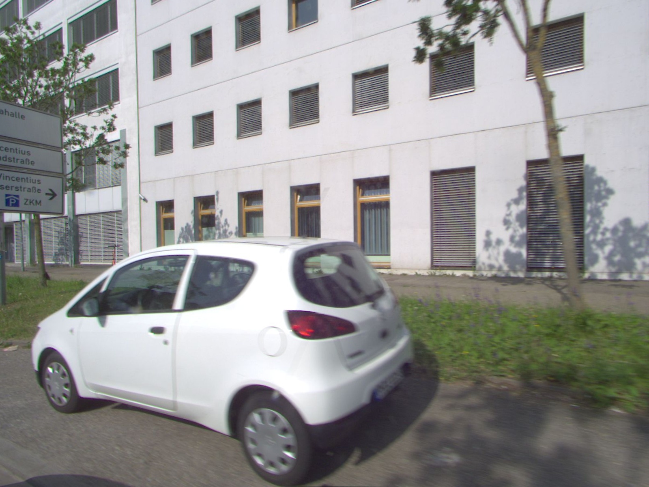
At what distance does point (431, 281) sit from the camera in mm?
10916

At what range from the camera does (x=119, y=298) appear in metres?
3.50

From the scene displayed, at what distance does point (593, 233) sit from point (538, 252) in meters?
1.37

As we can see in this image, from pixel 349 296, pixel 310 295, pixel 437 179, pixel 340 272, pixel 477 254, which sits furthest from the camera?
pixel 437 179

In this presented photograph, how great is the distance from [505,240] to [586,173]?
99.9 inches

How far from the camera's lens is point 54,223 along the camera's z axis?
83.0 ft

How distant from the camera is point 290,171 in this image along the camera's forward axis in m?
15.2

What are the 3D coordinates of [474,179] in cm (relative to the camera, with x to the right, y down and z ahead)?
(457, -188, 1203)

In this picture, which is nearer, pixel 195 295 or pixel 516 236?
pixel 195 295

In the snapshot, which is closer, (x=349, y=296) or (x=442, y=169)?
(x=349, y=296)

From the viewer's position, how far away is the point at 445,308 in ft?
19.3

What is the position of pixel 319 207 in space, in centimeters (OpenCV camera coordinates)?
(-17, -132, 1520)

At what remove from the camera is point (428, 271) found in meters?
12.3

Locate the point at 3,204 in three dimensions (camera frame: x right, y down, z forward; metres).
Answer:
(-7.56, -0.87, 9.60)

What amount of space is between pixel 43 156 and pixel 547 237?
13.5 metres

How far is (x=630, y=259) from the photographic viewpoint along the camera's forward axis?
957cm

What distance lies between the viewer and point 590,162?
9999mm

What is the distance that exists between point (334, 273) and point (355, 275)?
245 mm

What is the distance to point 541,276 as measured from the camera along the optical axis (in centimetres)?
1059

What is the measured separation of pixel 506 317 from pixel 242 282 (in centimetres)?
402

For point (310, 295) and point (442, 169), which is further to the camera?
point (442, 169)

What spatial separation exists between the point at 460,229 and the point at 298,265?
10.7 meters

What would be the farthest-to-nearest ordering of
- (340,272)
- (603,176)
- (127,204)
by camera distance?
(127,204)
(603,176)
(340,272)
